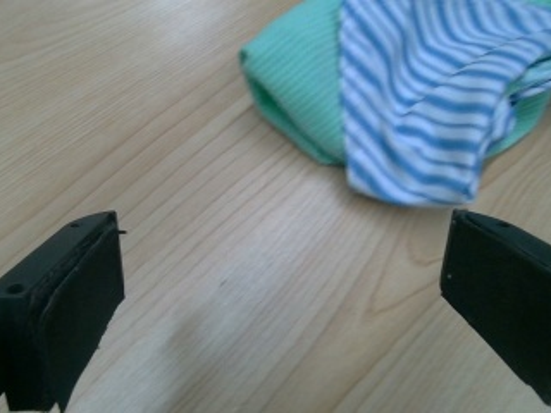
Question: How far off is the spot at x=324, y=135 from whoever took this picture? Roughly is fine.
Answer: 16 cm

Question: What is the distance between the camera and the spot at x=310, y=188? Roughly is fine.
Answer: 17 cm

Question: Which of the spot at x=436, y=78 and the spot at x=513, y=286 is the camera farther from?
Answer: the spot at x=436, y=78

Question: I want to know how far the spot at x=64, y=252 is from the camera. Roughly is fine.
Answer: 7 cm

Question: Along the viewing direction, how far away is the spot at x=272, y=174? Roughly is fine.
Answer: 17 cm

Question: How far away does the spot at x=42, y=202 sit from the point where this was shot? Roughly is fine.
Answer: 15 cm

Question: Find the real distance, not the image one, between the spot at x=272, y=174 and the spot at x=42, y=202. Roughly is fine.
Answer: 10 cm

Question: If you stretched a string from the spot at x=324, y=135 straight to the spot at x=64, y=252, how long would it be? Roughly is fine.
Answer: 12 cm

